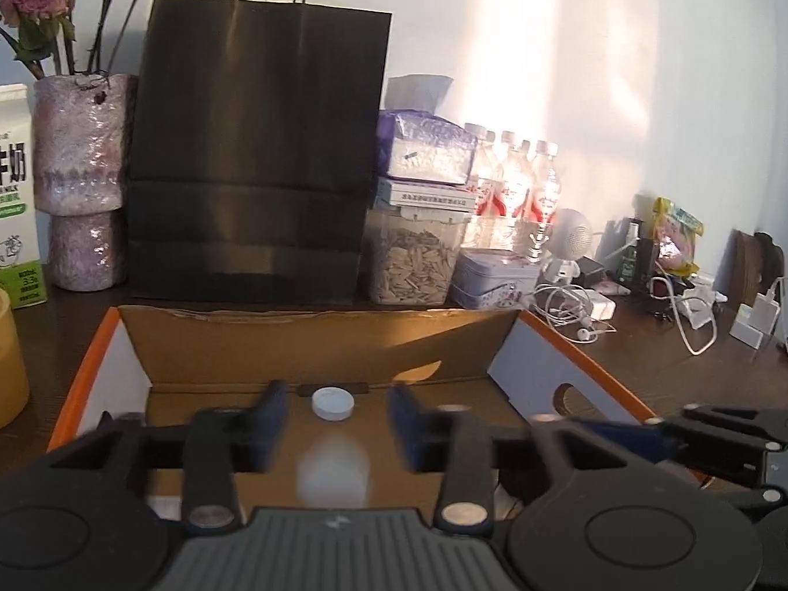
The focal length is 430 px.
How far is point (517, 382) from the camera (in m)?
0.337
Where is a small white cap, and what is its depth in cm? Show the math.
Position in the image: (333, 405)
Edge pixels: (311, 404), (353, 404)
Apparent size = 353 - 311 = 42 px
Physical size: about 3.0 cm
Distance = focal length * physical size / apparent size = 430 * 3.0 / 42 = 30.7 cm
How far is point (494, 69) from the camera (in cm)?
54.1
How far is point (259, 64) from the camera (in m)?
0.395
